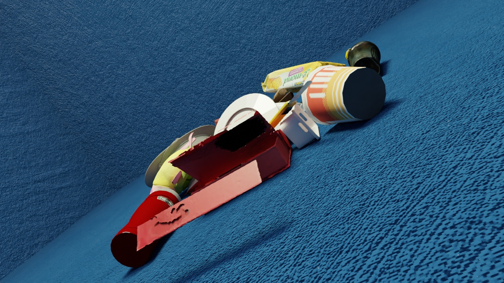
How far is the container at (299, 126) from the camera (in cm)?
79.2
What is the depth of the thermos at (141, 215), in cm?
76.2
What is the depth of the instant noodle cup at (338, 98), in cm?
70.0
